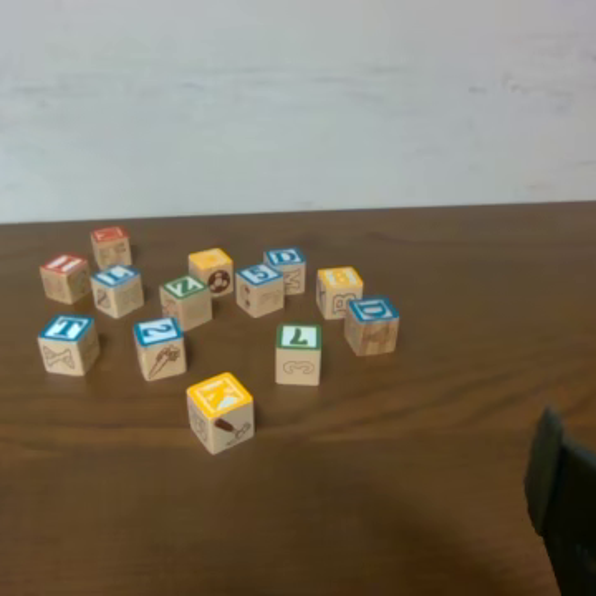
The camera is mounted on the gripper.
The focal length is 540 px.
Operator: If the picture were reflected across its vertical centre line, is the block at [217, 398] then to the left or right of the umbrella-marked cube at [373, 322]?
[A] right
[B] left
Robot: [A] right
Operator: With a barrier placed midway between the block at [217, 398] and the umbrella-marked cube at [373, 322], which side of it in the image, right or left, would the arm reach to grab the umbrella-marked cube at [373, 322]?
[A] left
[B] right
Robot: [B] right
